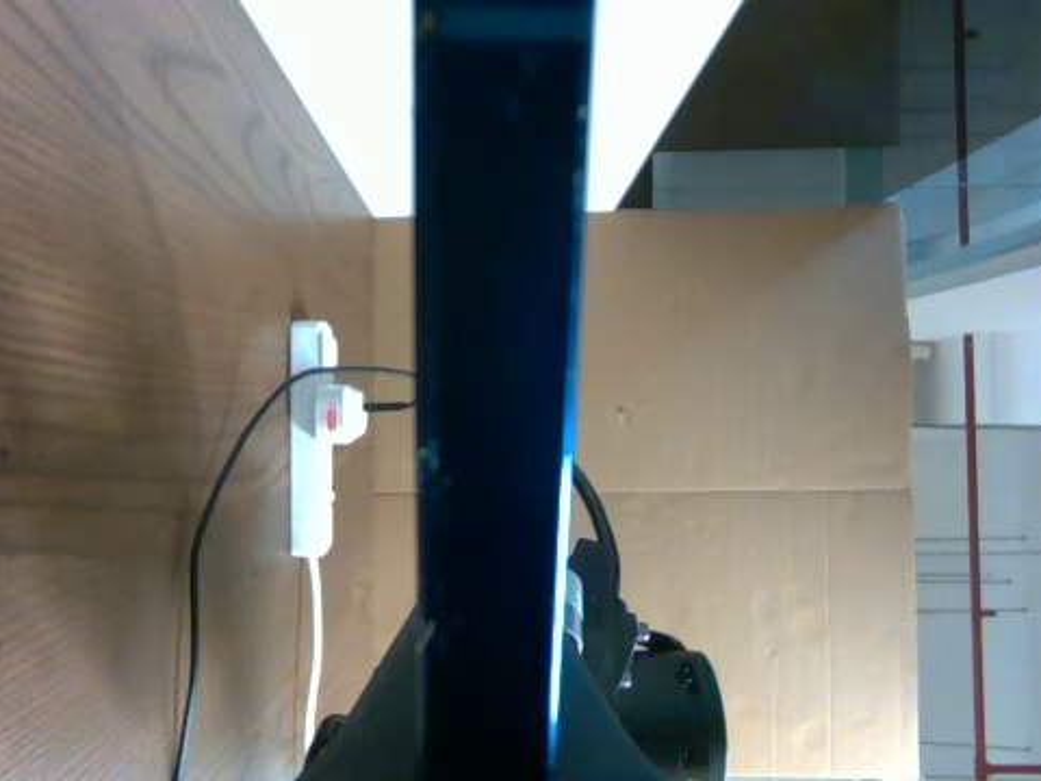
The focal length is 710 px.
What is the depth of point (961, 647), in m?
2.933
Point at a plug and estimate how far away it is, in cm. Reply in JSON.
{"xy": [341, 408], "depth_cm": 59.1}
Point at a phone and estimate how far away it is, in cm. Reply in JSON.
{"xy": [506, 326], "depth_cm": 5.1}
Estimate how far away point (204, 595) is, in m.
0.427
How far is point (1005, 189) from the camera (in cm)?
284.8
